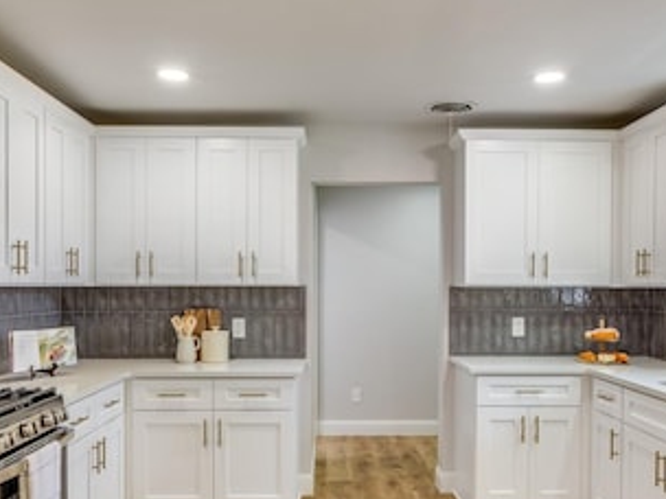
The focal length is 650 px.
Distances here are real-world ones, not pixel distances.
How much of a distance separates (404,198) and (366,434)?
2.26 meters

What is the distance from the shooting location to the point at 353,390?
241 inches

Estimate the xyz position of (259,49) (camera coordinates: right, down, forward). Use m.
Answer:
(-0.34, -0.92, 3.09)

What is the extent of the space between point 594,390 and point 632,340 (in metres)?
0.98

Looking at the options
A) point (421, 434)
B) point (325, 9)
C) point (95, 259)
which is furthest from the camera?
point (421, 434)

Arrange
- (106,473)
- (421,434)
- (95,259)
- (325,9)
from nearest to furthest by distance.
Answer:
(325,9) → (106,473) → (95,259) → (421,434)

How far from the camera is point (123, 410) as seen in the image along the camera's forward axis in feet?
11.9

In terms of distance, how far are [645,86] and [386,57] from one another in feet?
5.08

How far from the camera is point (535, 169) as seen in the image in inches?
162

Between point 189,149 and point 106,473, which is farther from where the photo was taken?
point 189,149

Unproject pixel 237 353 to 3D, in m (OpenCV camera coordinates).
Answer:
(-0.64, 0.71, 4.41)

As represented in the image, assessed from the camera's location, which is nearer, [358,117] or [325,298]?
[358,117]

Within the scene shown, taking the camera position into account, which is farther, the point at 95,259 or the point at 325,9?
the point at 95,259

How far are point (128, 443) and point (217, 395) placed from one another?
57 cm

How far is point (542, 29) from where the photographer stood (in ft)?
9.32

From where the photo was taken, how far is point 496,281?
407cm

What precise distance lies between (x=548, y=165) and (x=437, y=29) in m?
1.63

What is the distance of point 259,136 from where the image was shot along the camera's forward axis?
4107 millimetres

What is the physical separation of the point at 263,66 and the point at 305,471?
2615 millimetres

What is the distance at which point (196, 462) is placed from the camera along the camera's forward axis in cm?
366

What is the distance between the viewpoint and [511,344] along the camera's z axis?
442 centimetres

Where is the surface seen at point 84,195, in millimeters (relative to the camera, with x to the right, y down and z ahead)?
(-1483, -313, 3945)

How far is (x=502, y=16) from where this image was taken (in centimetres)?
270
